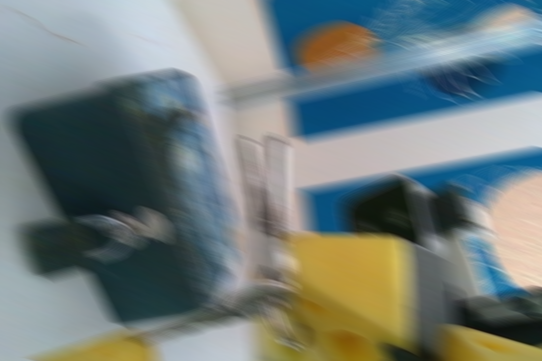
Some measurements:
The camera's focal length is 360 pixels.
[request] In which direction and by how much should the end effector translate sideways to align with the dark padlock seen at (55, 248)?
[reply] The lateral offset of the dark padlock seen at (55, 248) from the gripper fingertips is 13.8 cm left.
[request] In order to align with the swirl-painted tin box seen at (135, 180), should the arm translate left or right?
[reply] With the gripper as reference, the swirl-painted tin box seen at (135, 180) sits to the left.
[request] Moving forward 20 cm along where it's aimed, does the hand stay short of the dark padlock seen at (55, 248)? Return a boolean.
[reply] false
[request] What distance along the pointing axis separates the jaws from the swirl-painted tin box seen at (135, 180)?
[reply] The approach depth from the fingertips to the swirl-painted tin box seen at (135, 180) is about 13.5 cm.
